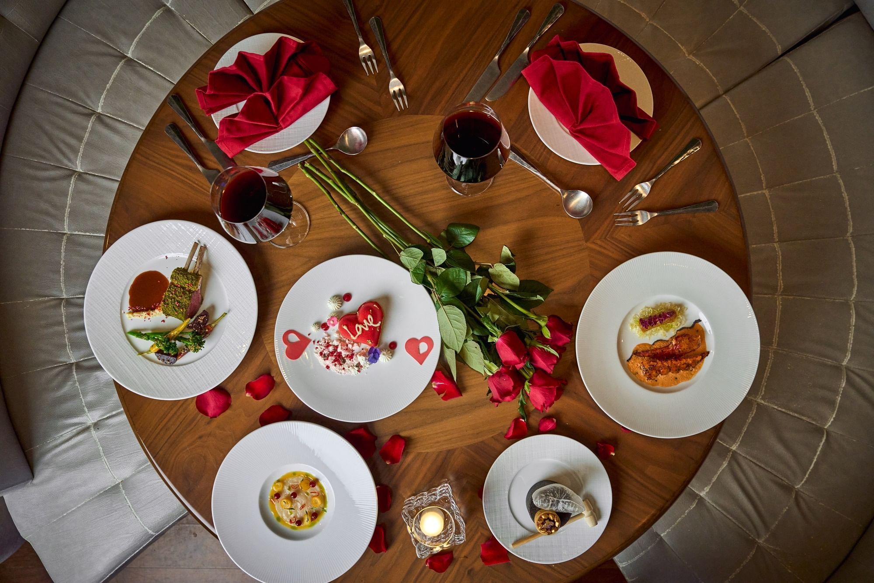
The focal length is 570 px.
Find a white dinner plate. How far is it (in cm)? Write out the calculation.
Position in the image: (621, 340)
Edge pixels: (633, 258), (702, 430)
Size in pixels = √((702 − 633)² + (430 − 258)²) = 185 px
Actual size ≈ 29.7 cm
Depth = focal length × actual size / size in pixels = 570 × 29.7 / 185 = 91.5 cm
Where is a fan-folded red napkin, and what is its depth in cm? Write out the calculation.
Position in the image: (590, 101)
Edge pixels: (544, 48), (633, 165)
Size in pixels = √((633 − 544)² + (165 − 48)²) = 147 px
Actual size ≈ 23.3 cm
Depth = focal length × actual size / size in pixels = 570 × 23.3 / 147 = 90.3 cm
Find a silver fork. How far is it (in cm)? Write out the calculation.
Position in the image: (649, 214)
Edge pixels: (616, 221), (718, 205)
Size in pixels = √((718 − 616)² + (221 − 205)²) = 103 px
Actual size ≈ 17.2 cm
Depth = focal length × actual size / size in pixels = 570 × 17.2 / 103 = 95.2 cm
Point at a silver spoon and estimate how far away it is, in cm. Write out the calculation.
Position in the image: (342, 145)
Edge pixels: (267, 167), (366, 136)
Size in pixels = √((366 − 267)² + (167 − 136)²) = 104 px
Actual size ≈ 17.5 cm
Depth = focal length × actual size / size in pixels = 570 × 17.5 / 104 = 95.9 cm
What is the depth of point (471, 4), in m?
0.986
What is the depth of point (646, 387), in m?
0.924
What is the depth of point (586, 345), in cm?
91.2
